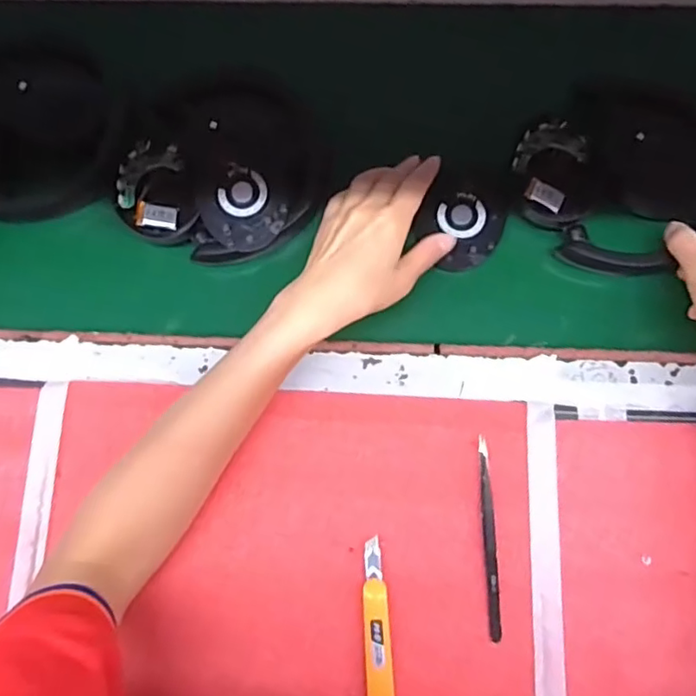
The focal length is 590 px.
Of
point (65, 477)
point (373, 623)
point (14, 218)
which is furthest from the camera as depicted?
point (14, 218)

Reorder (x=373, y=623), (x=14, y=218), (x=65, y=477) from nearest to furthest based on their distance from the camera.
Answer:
(x=373, y=623) → (x=65, y=477) → (x=14, y=218)

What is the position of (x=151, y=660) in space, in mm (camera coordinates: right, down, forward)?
(-133, 211, 396)

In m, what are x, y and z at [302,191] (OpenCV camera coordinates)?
(-0.035, -0.121, 0.452)

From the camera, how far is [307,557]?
41.3 cm

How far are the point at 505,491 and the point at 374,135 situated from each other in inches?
11.64

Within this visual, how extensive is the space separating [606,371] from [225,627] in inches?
13.02

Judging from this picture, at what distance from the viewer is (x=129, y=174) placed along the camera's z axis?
46.9cm

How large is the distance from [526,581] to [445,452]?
10.1 cm

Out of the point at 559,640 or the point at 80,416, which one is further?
the point at 80,416

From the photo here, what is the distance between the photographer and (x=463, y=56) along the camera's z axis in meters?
0.48

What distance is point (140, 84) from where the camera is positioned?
46.7cm

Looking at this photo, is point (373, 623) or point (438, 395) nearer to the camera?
point (373, 623)

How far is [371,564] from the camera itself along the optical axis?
0.40 metres

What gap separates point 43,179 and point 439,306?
341 mm

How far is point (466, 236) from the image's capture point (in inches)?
18.11

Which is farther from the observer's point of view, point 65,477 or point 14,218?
point 14,218

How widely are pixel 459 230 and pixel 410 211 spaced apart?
0.229 ft

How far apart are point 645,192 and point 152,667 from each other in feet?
1.62

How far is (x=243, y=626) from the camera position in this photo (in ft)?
1.33

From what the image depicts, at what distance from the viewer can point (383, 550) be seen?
406 mm

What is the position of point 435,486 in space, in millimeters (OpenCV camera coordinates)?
(63, 99, 418)

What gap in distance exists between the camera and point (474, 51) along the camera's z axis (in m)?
0.47
